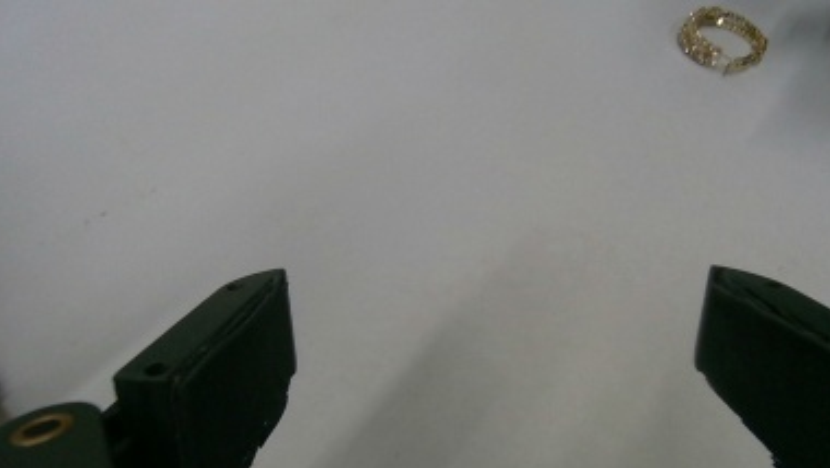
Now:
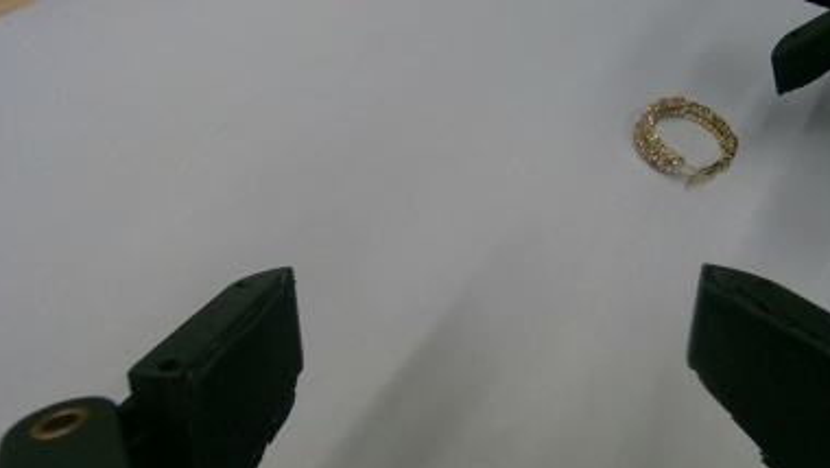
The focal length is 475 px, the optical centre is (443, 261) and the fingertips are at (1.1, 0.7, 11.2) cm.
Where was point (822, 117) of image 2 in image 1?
out of view
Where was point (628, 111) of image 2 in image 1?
[672, 19]
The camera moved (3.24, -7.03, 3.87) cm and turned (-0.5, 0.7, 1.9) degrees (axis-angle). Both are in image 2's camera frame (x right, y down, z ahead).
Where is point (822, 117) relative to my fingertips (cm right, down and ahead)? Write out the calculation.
Match in image 1: out of view, so can't triangulate
Depth ≈ 22.4 cm
Right of the camera ≈ 18.1 cm
Down from the camera ≈ -6.9 cm
Offset = (right, down, depth) − fingertips = (18.1, -6.9, 22.4) − (1.1, 0.7, 11.2) = (17.0, -7.6, 11.2) cm
Between the fingers? no
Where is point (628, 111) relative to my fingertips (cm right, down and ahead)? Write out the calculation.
Match in image 1: (672, 19)
Lens distortion: small
Without the rotation = (672, 19) rotated by (0.5, -0.7, -1.9) degrees = (658, 8)
Shift in y = 8 − 111 = -103 px
Pixels from centre = 8 − 261 = -253 px
Depth = (focal length × move down − pixels from centre × move ahead) ÷ shift = (475 × (-7.03) − (-253) × 3.87) ÷ (-103) = (-3339.25 − (-979.11)) ÷ (-103) = -2360.14 ÷ (-103) = 22.9 cm
Right of the camera = (x − centre x) × depth ÷ focal length = (628 − 443) × 22.9 ÷ 475 = 8.9 cm
Down from the camera = (y − centre y) × depth ÷ focal length = (111 − 261) × 22.9 ÷ 475 = -7.2 cm
Offset = (right, down, depth) − fingertips = (8.9, -7.2, 22.9) − (1.1, 0.7, 11.2) = (7.8, -7.9, 11.7) cm
Between the fingers? no
